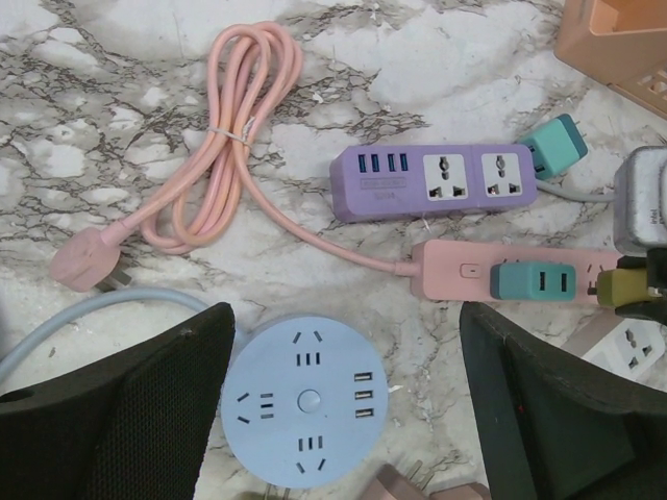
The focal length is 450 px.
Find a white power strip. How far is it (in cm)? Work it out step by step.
Location: (617, 343)
Endpoints: (584, 326), (659, 359)
Size in the image = √((659 - 584)² + (359 - 326)²) = 82 px
Real size ≈ 6.8 cm
Depth = focal length · real size / size in the image = 450 · 6.8 / 82 = 37.3 cm
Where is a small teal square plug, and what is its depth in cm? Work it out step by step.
Location: (522, 280)
Endpoints: (491, 281), (575, 281)
Size in the image = 575 - 491 = 84 px
Real size ≈ 5.6 cm
Depth = focal length · real size / size in the image = 450 · 5.6 / 84 = 30.0 cm
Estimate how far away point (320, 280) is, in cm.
32.5
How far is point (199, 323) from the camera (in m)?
0.120
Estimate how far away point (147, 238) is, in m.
0.276
